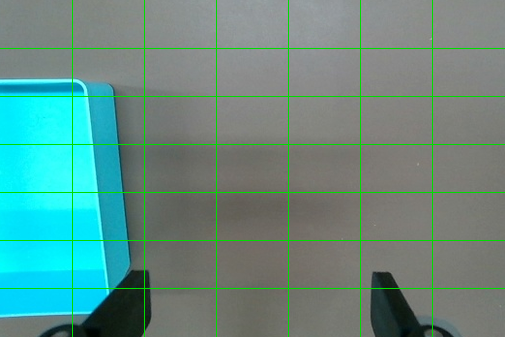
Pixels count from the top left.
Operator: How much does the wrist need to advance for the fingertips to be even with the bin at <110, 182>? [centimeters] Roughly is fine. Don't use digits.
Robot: thirty-seven centimetres
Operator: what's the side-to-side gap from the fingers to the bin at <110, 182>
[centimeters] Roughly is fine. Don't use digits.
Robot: left: twenty-four centimetres
